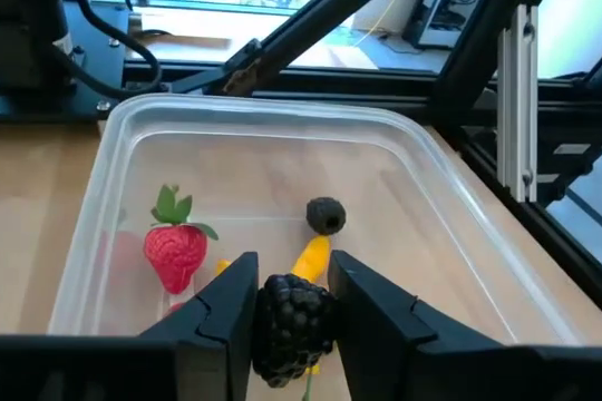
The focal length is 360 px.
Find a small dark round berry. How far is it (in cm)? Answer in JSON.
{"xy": [326, 215], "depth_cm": 21.1}
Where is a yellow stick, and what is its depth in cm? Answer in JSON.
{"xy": [311, 258], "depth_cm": 19.7}
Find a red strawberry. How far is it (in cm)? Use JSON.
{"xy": [176, 247], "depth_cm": 16.9}
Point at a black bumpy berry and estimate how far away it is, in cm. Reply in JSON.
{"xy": [289, 324], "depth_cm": 8.8}
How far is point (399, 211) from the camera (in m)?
0.255
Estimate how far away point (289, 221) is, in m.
0.232
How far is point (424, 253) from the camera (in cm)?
23.0
